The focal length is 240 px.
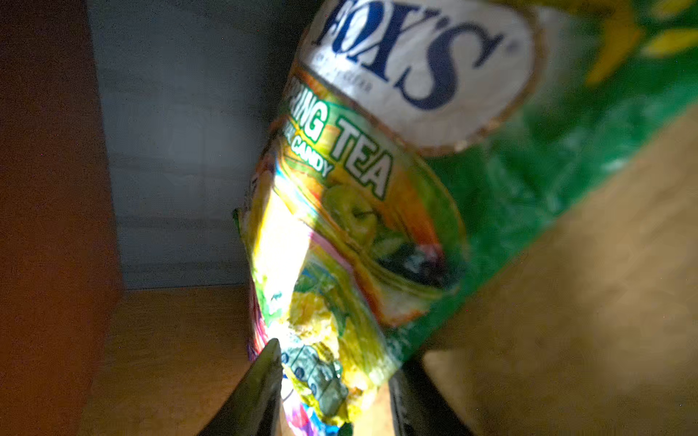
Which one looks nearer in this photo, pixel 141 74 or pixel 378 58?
pixel 378 58

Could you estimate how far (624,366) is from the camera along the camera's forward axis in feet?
0.144

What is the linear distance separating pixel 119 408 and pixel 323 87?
263mm

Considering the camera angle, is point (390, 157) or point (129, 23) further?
point (129, 23)

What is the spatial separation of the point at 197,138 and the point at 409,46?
0.627 feet

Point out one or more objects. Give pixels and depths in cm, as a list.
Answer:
- green packet (377, 211): 6.9 cm

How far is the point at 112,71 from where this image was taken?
0.162m

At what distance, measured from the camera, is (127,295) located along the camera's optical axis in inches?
9.72

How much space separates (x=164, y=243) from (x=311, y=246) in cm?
21.8

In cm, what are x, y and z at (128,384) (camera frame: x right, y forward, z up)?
(-16.8, 19.8, -13.1)

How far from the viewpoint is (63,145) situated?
0.142 m

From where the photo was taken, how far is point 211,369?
0.225 metres

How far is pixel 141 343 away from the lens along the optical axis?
0.222 meters

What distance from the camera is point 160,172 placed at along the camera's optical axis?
20.4 cm

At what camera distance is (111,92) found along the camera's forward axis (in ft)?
0.550

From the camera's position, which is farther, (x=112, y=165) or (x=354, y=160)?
(x=112, y=165)

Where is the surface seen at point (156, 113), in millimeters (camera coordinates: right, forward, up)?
(-134, 181, 69)

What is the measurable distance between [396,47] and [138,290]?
31.5 centimetres
